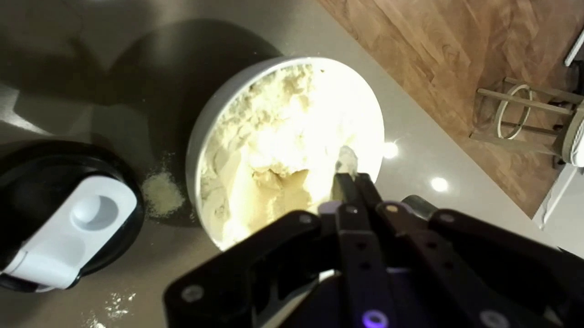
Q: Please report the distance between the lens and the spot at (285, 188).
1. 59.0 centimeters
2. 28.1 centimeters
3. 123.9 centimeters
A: 2
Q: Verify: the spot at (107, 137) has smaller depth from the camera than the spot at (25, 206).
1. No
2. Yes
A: 1
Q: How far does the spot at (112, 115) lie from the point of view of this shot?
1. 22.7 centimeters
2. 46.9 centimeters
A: 1
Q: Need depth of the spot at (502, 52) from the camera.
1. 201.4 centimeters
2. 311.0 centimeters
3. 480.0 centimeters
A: 1
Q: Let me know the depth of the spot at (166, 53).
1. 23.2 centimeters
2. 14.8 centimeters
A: 1
